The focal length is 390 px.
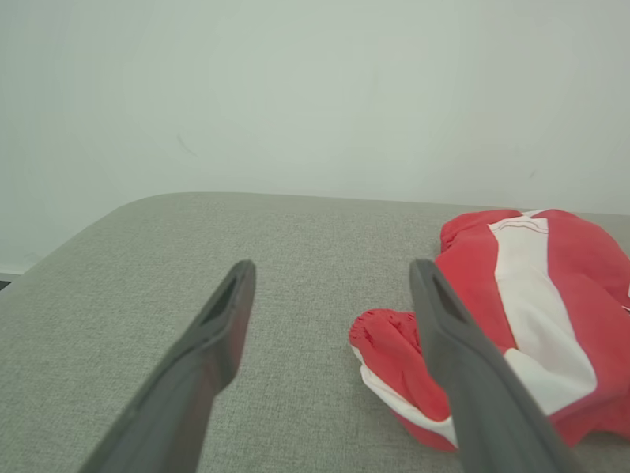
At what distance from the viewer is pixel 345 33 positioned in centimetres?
56.3

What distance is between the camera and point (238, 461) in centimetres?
19.2

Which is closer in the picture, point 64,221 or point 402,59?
point 402,59

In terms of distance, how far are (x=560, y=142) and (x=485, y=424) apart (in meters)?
0.66

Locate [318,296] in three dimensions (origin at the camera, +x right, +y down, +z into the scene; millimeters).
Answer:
(3, 47, 296)

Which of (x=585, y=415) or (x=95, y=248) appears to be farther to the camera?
(x=95, y=248)

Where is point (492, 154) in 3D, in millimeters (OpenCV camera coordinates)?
(284, -131, 605)

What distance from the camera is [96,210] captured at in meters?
0.73

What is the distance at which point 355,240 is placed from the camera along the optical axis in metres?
0.37

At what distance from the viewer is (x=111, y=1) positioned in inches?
22.84

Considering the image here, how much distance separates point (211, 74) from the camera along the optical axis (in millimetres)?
607

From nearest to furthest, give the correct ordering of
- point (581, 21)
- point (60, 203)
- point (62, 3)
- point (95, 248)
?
point (95, 248) < point (581, 21) < point (62, 3) < point (60, 203)

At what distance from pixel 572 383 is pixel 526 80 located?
21.10 inches

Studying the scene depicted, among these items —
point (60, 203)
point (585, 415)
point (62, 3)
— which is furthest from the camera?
point (60, 203)

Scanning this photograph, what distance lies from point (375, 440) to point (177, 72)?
603 mm

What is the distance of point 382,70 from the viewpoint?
576 millimetres

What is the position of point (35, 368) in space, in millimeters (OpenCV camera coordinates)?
(-185, 87, 248)

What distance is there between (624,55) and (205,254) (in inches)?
24.84

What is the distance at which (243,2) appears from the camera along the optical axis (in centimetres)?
56.2

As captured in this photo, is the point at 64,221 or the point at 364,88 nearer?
the point at 364,88

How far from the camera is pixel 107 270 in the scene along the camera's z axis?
0.35 metres

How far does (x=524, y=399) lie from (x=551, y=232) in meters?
0.24

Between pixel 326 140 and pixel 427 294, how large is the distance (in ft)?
1.84
